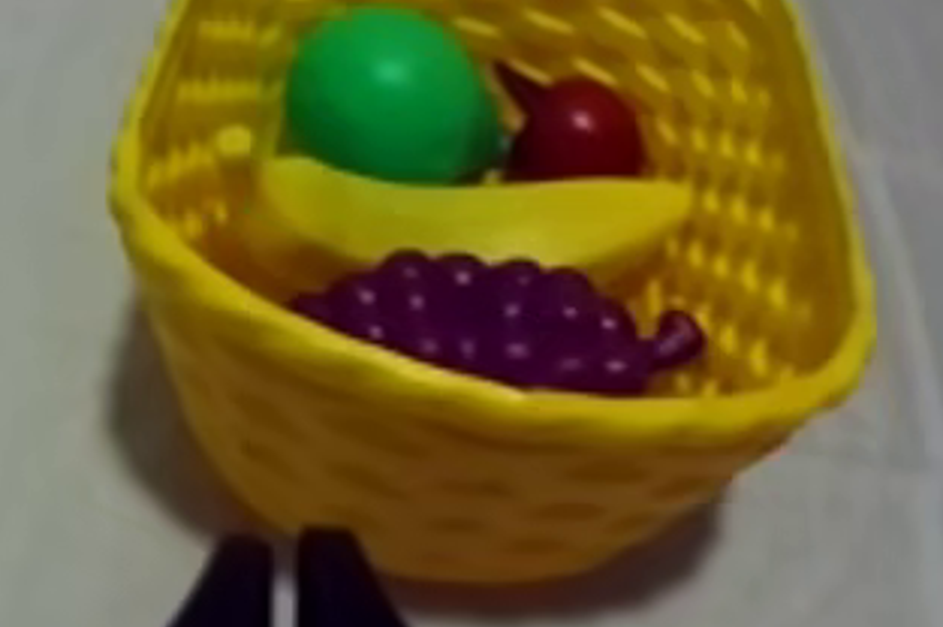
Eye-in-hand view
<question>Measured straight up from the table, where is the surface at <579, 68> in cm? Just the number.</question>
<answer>3</answer>
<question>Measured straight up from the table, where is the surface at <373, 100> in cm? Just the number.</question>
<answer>5</answer>
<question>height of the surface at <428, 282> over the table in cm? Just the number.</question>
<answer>4</answer>
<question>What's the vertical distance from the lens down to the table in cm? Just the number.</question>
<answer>28</answer>
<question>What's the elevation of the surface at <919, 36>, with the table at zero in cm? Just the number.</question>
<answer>0</answer>
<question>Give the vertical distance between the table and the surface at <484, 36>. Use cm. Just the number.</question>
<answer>3</answer>
